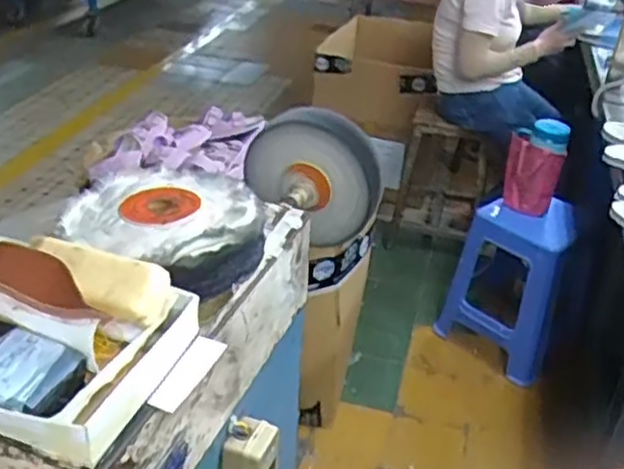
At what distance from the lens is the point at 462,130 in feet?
8.05

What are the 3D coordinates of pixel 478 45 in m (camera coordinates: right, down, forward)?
(0.520, -0.591, 2.172)

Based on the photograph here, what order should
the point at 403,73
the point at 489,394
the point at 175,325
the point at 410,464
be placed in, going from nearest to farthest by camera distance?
the point at 175,325 < the point at 410,464 < the point at 489,394 < the point at 403,73

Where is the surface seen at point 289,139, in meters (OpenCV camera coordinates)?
(-0.037, -0.155, 1.131)

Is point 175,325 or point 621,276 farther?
point 621,276

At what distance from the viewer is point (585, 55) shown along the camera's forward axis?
2.42m

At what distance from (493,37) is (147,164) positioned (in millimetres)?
1166

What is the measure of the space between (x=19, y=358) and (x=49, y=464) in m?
0.09

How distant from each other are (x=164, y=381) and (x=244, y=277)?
17.9 cm

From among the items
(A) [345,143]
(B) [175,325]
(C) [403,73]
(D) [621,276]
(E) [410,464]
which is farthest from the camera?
(C) [403,73]

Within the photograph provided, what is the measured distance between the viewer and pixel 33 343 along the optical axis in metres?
0.61

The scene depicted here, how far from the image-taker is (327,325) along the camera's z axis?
1741mm

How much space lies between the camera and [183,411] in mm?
686

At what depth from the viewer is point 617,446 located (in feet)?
4.51

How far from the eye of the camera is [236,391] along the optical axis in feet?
2.63

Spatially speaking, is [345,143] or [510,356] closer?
[345,143]

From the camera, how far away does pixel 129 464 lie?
59.7 cm

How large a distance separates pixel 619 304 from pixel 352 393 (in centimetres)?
89.8

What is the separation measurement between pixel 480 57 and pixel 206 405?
1.78 m

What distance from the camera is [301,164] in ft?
3.65

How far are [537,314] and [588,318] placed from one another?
35.6 centimetres

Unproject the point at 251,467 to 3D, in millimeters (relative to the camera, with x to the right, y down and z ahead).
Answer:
(-70, 273, 822)

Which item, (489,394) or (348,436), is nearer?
(348,436)
